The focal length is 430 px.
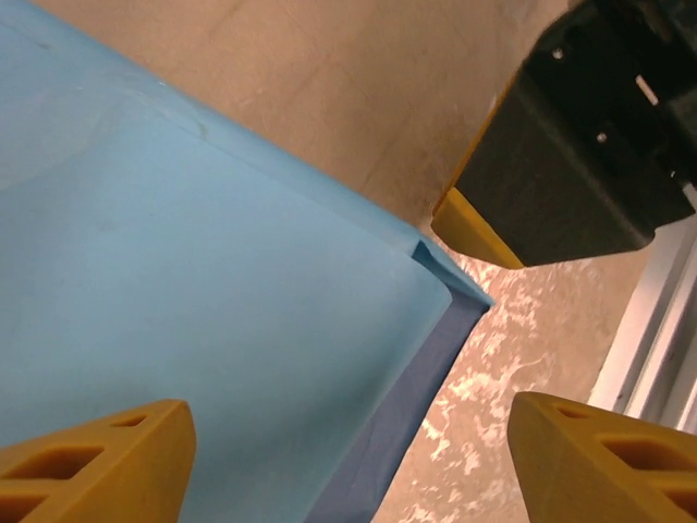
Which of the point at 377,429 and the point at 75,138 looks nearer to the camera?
the point at 75,138

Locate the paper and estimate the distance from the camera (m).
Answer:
(197, 283), 0.105 m

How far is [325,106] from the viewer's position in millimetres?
192

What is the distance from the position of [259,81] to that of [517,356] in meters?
0.17

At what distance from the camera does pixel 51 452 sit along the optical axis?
0.07 meters

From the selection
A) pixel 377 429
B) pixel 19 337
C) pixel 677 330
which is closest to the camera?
pixel 19 337

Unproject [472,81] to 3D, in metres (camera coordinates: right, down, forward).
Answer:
(0.062, -0.086, 0.205)

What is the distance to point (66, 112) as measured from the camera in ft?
0.34

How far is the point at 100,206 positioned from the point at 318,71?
0.407ft

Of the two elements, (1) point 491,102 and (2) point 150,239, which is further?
(1) point 491,102

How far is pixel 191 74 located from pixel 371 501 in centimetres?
20.2

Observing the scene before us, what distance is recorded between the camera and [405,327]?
0.366ft

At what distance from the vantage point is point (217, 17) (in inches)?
7.26

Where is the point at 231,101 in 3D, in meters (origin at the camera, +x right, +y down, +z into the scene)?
(-0.049, -0.068, 0.184)

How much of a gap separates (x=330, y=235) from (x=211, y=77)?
117 mm

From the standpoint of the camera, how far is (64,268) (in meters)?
0.10

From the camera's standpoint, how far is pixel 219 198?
4.22 inches

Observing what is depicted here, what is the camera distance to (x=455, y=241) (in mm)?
158
